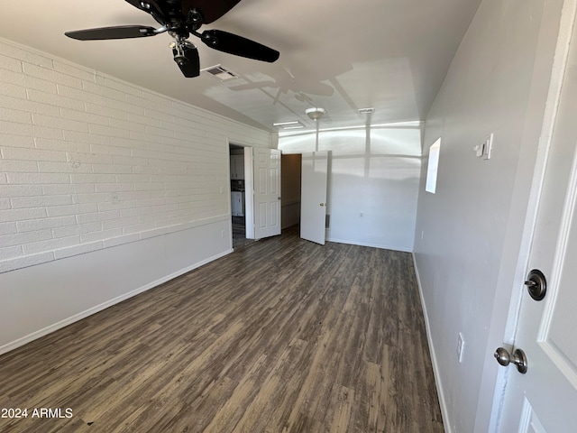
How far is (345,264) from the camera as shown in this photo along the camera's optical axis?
3.95m

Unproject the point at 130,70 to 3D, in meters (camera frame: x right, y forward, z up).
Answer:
(-1.63, 2.38, 1.50)

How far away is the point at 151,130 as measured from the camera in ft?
9.67

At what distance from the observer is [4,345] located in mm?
1917

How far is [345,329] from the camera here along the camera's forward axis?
7.46 feet

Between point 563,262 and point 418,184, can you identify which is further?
point 418,184

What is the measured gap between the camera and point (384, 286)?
125 inches

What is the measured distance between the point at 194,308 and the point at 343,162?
3.94 metres

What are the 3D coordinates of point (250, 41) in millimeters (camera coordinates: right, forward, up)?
(-243, 1470, 1107)

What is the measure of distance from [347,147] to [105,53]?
405 centimetres

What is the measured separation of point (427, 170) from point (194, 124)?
356cm

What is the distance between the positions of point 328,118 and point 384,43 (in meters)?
2.35

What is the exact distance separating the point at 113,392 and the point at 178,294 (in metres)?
1.34

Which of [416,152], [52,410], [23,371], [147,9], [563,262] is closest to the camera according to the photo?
[563,262]

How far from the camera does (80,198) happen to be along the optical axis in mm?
2334

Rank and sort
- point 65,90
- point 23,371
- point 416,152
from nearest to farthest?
point 23,371
point 65,90
point 416,152

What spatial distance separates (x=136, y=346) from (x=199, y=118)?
309 cm

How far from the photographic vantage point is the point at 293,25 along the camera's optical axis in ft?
5.47

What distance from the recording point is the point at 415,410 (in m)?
1.49

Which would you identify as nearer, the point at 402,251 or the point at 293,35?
the point at 293,35

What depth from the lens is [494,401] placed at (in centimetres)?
85

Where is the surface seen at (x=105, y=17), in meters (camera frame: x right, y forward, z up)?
(-1.28, 1.62, 1.39)

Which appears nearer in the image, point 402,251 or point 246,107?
point 246,107
